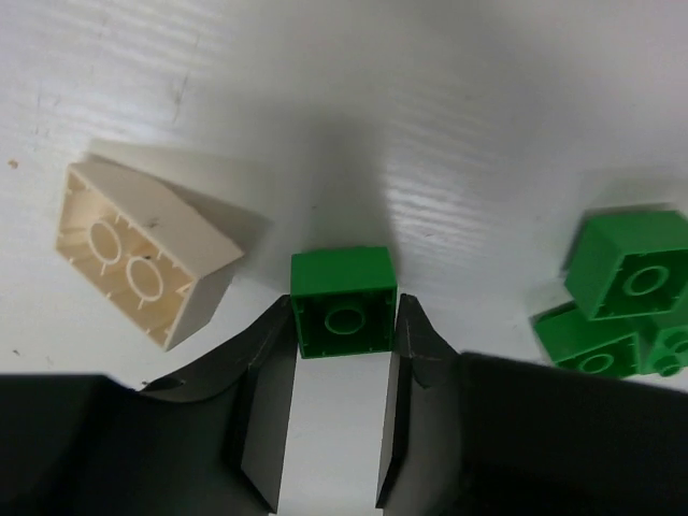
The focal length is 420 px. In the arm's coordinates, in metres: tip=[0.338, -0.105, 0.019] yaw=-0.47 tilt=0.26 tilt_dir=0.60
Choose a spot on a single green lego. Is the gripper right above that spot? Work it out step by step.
Single green lego: at (344, 301)
Going straight down, the gripper lands at: (326, 309)
Offset right in the picture ~ 0.005 m
Offset up in the picture ~ 0.013 m
Picture right, in the arm's axes = (cos(yaw), sin(yaw)) = (cos(-0.47), sin(-0.47)) = (0.892, -0.453)
Picture up, in the arm's axes = (-sin(yaw), cos(yaw)) = (0.453, 0.892)
Move = offset right * picture right + offset up * picture up = 0.005 * (0.892, -0.453) + 0.013 * (0.453, 0.892) = (0.010, 0.009) m
Goal = tip + move = (0.338, -0.105) + (0.010, 0.009) = (0.348, -0.096) m
Distance to move = sqrt(0.010**2 + 0.009**2) = 0.013 m
Lined up (within 0.02 m)? 0.013 < 0.02, so yes
